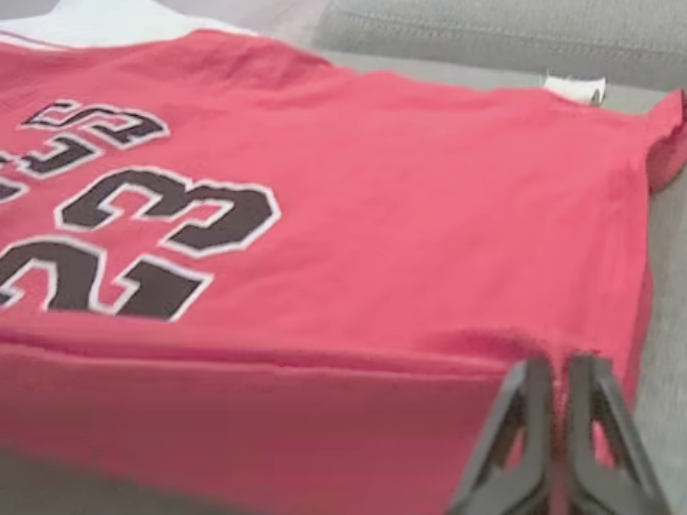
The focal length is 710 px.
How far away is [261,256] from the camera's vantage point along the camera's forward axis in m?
0.25

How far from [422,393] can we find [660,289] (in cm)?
11.9

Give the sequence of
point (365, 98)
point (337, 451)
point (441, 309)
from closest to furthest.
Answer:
point (337, 451) → point (441, 309) → point (365, 98)

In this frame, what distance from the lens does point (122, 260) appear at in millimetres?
263

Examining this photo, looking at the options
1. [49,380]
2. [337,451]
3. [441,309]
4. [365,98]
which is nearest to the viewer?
[337,451]

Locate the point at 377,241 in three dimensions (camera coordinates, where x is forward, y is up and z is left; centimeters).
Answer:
(25.1, 0.5, -1.2)

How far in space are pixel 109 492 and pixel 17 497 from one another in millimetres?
24

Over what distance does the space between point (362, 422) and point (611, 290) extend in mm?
96

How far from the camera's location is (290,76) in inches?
14.54

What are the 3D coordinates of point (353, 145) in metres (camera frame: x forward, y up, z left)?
(0.311, 0.046, -0.005)

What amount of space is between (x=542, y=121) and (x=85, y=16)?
0.944 feet

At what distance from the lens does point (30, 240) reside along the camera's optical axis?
0.28 meters

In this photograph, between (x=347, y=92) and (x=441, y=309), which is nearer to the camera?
(x=441, y=309)

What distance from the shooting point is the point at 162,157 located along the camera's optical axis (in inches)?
12.38

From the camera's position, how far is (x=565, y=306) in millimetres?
207

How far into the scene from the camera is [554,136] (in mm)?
298

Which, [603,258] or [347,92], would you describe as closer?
[603,258]

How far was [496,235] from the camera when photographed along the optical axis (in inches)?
9.54

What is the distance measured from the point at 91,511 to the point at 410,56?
1.534 feet

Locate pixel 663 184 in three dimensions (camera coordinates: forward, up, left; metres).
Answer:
(0.277, 0.032, -0.130)

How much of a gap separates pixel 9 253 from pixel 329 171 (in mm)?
110

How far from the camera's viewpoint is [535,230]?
24.1 cm

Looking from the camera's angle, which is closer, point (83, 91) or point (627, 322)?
point (627, 322)
